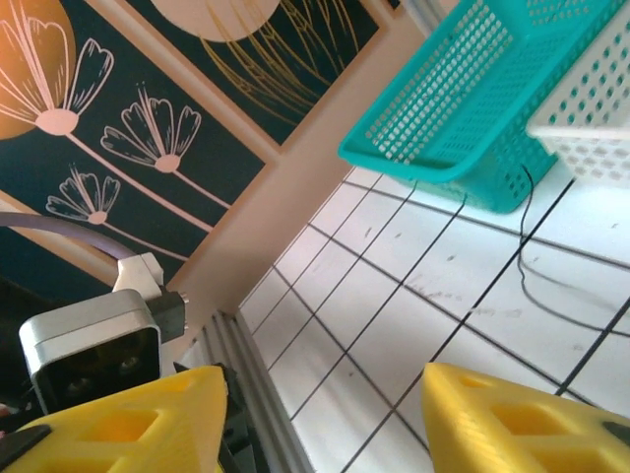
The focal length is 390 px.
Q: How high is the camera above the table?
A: 0.294 m
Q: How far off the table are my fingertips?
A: 0.231 m
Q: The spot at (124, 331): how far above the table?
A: 0.259 m
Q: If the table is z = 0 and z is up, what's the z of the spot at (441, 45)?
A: 0.088 m
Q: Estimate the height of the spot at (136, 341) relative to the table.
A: 0.252 m
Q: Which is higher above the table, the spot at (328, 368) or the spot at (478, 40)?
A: the spot at (478, 40)
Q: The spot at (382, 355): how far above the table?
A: 0.000 m
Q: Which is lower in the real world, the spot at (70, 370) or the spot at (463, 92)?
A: the spot at (463, 92)
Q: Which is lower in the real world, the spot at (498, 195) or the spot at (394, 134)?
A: the spot at (498, 195)
